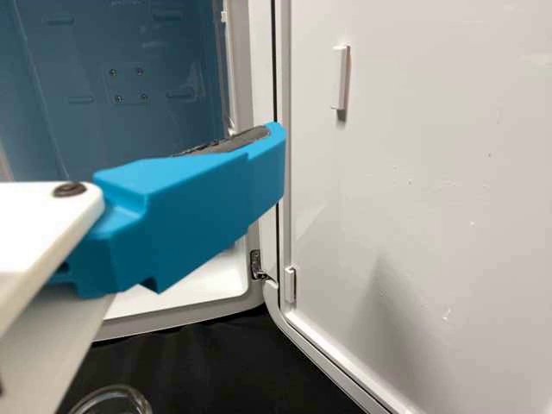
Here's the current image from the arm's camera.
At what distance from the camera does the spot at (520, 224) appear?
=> 163 millimetres.
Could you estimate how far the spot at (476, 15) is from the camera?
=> 154 millimetres.
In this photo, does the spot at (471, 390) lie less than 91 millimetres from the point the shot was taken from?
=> No.
